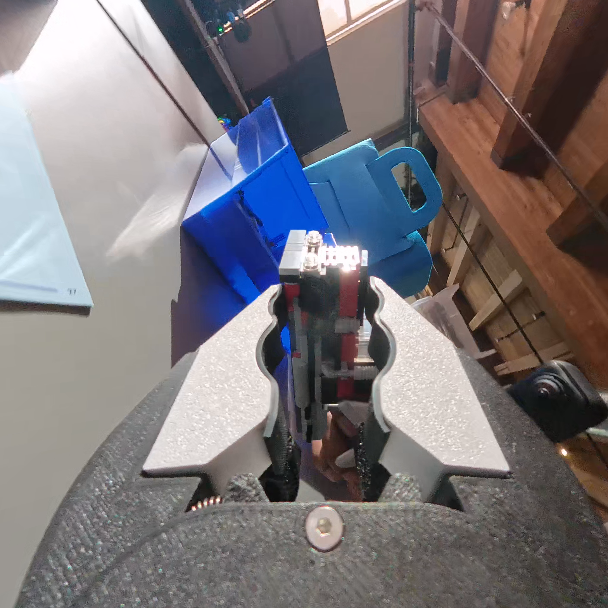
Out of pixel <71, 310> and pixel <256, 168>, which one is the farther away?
pixel <256, 168>
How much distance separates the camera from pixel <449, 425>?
roughly 0.067 metres
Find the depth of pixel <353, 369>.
roughly 0.147 metres
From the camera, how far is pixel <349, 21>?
roughly 3.694 metres
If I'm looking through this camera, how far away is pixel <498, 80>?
roughly 3.698 metres
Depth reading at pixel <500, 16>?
roughly 3.282 metres
